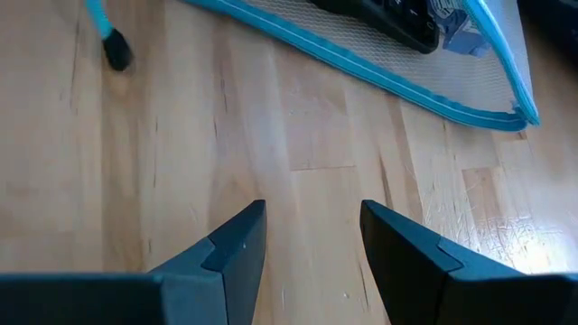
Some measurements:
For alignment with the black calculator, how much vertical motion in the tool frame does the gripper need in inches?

up by 3.1

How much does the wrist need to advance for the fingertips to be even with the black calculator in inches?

4.6

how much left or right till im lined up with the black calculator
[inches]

right by 2.4

